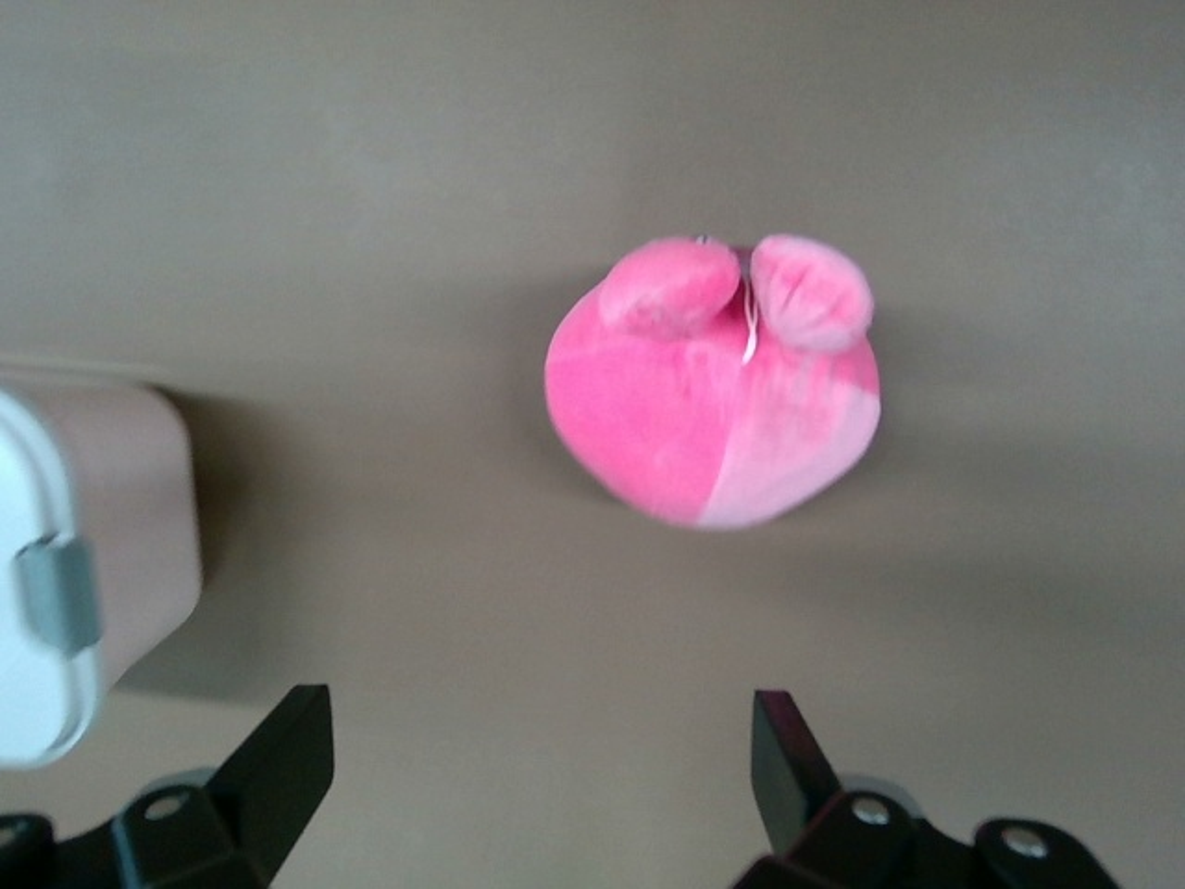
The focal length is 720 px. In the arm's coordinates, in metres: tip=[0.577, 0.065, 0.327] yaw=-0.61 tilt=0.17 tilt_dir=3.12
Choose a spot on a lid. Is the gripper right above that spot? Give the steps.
Lid: pixel (50, 686)
Spot straight below the gripper: (629, 477)
Gap right in the picture: about -0.330 m
Gap up in the picture: about -0.122 m
Picture right, in the arm's axes = (cos(yaw), sin(yaw)) = (cos(-0.61), sin(-0.61)) = (0.820, -0.573)
Picture up, in the arm's axes = (-sin(yaw), cos(yaw)) = (0.573, 0.820)
Move = gap right * picture right + gap up * picture up = -0.330 * (0.820, -0.573) + (-0.122) * (0.573, 0.820) = (-0.341, 0.089) m
New position = tip + move = (0.577, 0.065) + (-0.341, 0.089) = (0.236, 0.154) m
Length of the move = sqrt((-0.341)^2 + 0.089^2) = 0.352 m
Lined up (within 0.02 m)? 0.352 >= 0.02, so no
